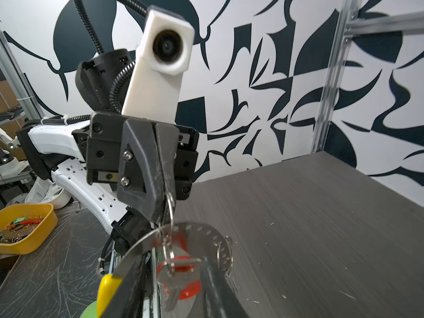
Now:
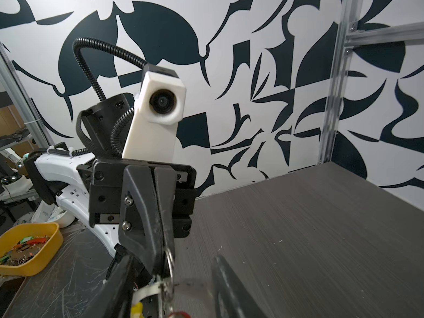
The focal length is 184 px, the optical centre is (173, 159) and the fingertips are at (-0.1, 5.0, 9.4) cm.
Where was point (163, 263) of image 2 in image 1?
[164, 208]
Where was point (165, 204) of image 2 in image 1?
[166, 156]
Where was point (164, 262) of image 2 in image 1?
[165, 207]
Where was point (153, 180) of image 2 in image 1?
[155, 133]
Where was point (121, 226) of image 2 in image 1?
[120, 182]
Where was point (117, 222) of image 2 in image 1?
[116, 180]
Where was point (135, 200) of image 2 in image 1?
[135, 151]
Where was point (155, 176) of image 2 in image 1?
[156, 130]
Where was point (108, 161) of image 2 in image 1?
[107, 113]
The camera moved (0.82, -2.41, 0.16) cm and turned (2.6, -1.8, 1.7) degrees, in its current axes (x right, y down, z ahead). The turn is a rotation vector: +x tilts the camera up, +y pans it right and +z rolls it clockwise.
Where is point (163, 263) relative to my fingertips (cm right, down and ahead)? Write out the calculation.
In image 1: (164, 208)
Lens distortion: small
Without the rotation = (164, 208) rotated by (-2.6, 1.8, -1.7) degrees = (171, 217)
Shift in y = 217 - 263 = -46 px
Pixels from centre = 217 - 159 = 58 px
Depth = (focal length * move down - pixels from centre * move ahead) / shift = (184 * (-2.41) - 58 * 0.16) / (-46) = (-443.44 - 9.28) / (-46) = -452.72 / (-46) = 9.8 cm
Right of the camera ~ -0.5 cm
Down from the camera ~ 5.2 cm
Offset = (right, down, depth) - fingertips = (-0.5, 5.2, 9.8) - (-0.1, 5.0, 9.4) = (-0.4, 0.2, 0.4) cm
Between the fingers? yes
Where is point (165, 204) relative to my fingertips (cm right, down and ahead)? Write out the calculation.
In image 1: (166, 156)
Lens distortion: small, but non-square pixels can throw off triangulation
Depth ~ 13.1 cm
Right of the camera ~ -0.6 cm
Down from the camera ~ 3.0 cm
Offset = (right, down, depth) - fingertips = (-0.6, 3.0, 13.1) - (-0.1, 5.0, 9.4) = (-0.5, -2.0, 3.7) cm
Between the fingers? no
